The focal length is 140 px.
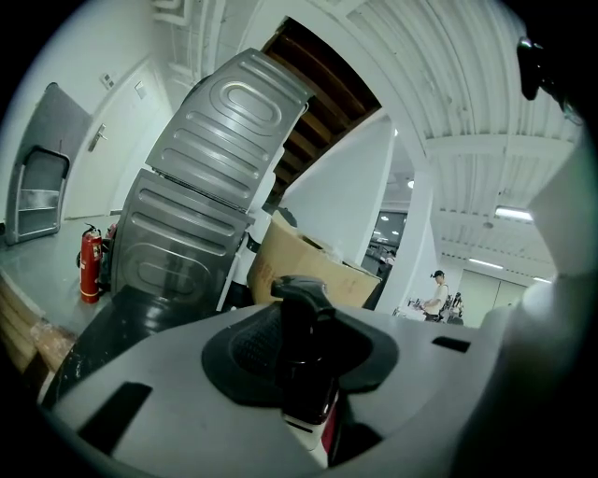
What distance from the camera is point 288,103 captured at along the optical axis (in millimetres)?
571

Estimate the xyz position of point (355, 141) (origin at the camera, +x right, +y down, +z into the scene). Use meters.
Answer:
(0.706, -1.094, 1.429)

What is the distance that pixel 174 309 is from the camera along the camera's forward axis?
1.533ft

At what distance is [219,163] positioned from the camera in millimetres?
487

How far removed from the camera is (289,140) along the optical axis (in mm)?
1517

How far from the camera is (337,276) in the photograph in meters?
0.536

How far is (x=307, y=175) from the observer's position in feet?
6.670

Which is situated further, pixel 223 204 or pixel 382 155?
pixel 382 155

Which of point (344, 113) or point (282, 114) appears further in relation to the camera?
point (344, 113)

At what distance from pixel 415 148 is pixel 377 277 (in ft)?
5.342

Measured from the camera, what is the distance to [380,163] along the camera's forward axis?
1062mm

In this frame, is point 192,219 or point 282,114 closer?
point 192,219

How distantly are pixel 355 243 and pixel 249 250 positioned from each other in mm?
879

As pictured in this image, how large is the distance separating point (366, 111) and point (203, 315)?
218.3 cm

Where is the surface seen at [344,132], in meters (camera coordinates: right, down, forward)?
(0.558, -1.173, 1.378)

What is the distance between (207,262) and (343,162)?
5.305 ft

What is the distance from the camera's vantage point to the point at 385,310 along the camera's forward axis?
51.24 inches
